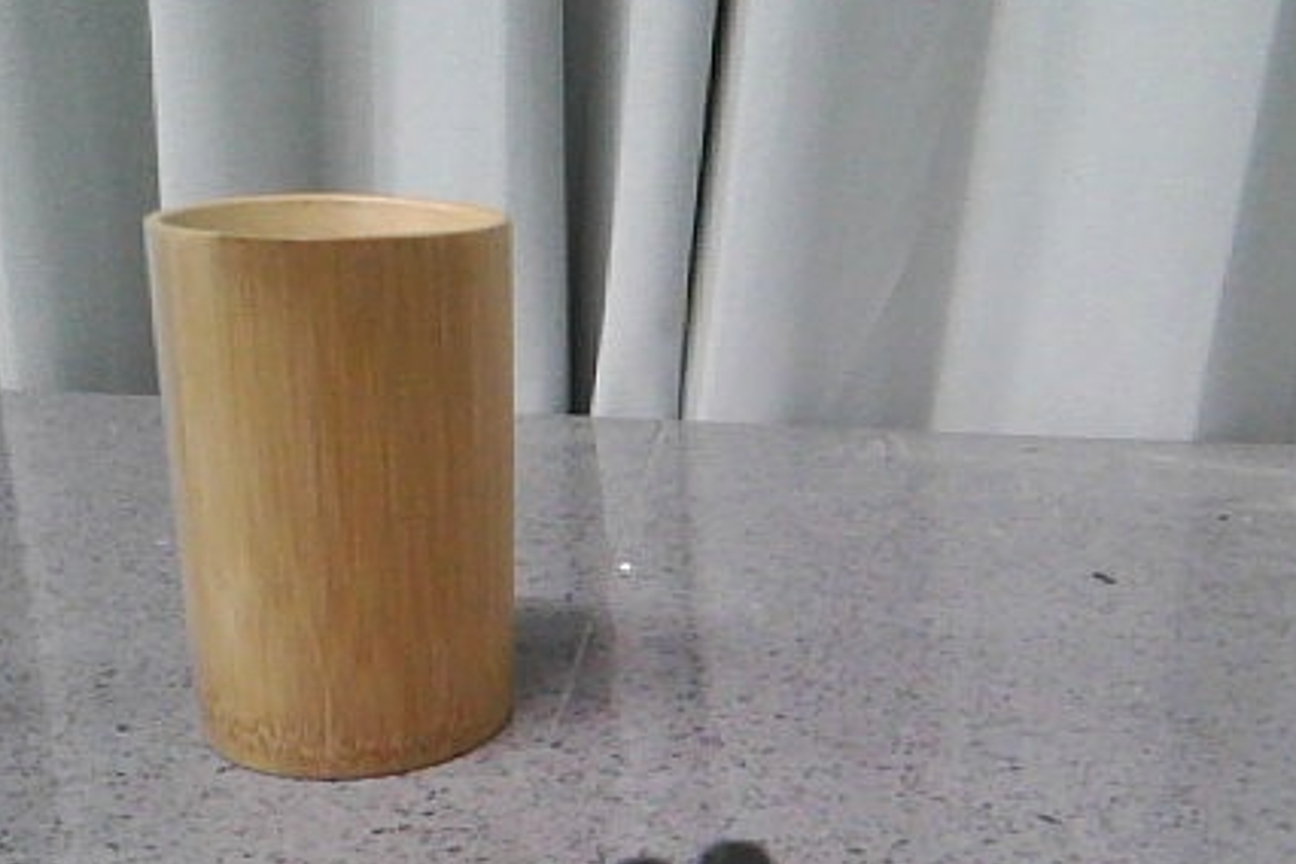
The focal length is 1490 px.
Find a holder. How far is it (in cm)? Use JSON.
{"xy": [336, 485], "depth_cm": 33.4}
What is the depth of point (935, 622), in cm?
47.0
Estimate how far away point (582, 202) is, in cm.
69.4
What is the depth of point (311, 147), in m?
0.694
